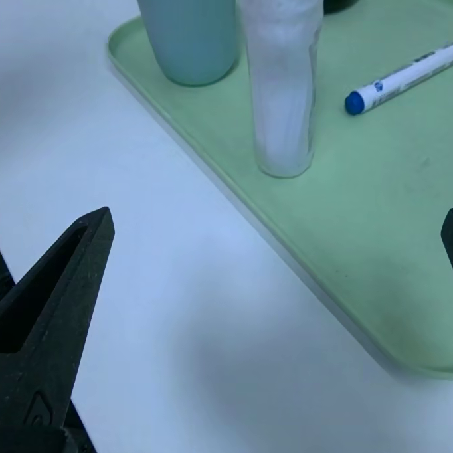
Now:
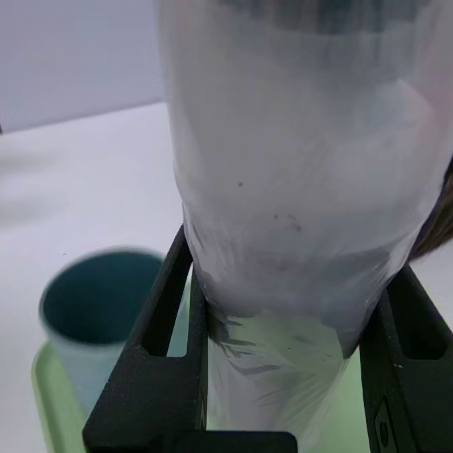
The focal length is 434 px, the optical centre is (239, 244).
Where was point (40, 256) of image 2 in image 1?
out of view
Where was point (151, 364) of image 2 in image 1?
on the gripper
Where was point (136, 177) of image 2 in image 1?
out of view
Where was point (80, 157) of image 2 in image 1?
out of view
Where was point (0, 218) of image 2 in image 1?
out of view
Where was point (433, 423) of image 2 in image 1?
on the gripper
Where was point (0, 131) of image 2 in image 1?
out of view
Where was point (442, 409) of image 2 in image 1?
on the gripper
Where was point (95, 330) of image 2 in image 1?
out of view
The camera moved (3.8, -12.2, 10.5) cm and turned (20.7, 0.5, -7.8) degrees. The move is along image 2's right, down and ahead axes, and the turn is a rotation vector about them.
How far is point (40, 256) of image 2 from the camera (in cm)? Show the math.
Same point in image 1: out of view, so can't triangulate
Depth by eye: about 40.9 cm
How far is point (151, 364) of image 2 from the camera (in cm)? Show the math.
Same point in image 1: it moves with the camera, so can't triangulate
Depth by eye: about 8.3 cm
